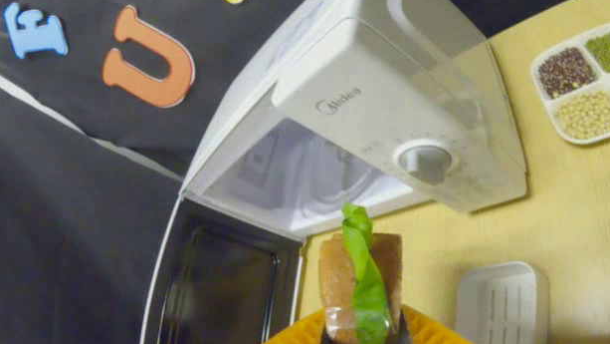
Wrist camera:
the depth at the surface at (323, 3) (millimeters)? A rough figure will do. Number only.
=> 250
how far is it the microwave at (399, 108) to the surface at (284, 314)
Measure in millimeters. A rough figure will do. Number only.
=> 421
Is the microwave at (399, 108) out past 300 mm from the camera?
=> No
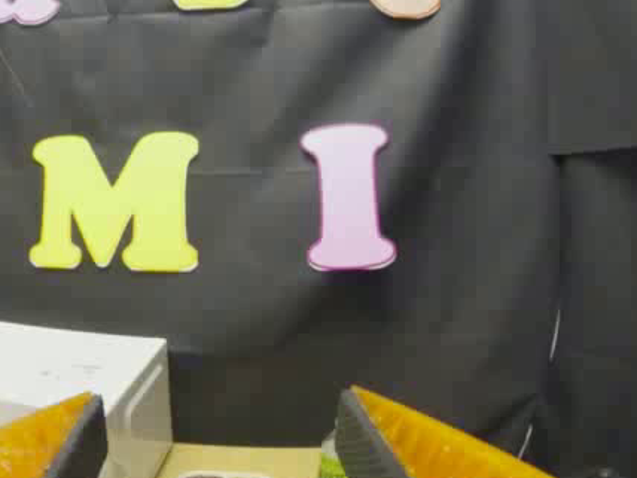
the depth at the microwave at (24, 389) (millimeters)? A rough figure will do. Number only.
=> 488
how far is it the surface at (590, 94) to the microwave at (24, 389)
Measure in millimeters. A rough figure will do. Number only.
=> 1057
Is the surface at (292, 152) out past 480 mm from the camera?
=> Yes
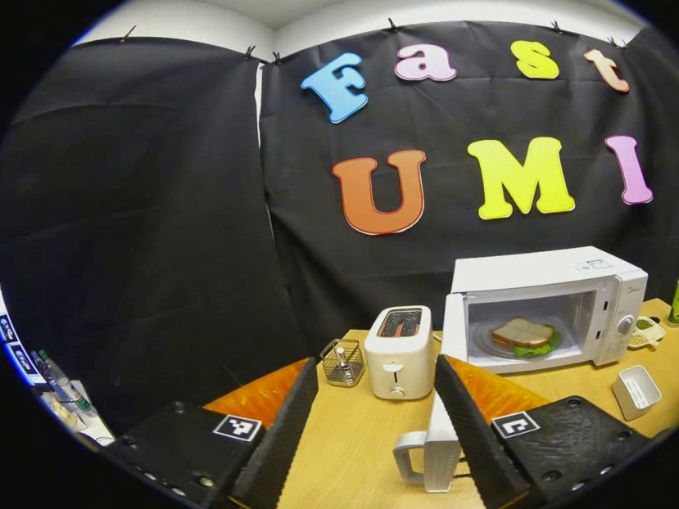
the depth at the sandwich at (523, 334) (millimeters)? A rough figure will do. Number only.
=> 425
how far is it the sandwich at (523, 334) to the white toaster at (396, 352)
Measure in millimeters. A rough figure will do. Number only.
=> 287
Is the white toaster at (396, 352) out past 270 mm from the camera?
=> Yes
